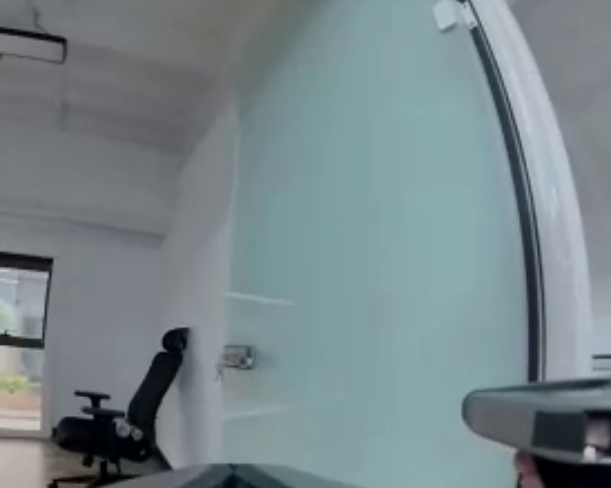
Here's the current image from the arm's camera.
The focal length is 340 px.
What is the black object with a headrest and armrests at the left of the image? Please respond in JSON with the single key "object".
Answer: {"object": "office chair"}
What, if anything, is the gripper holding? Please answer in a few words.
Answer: Nothing visible.
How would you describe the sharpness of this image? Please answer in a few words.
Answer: Soft and somewhat blurry.
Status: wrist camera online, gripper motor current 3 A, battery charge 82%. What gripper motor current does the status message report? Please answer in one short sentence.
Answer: The reported gripper motor current is 3 A.
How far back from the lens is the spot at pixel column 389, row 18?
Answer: approximately 0.81 meters
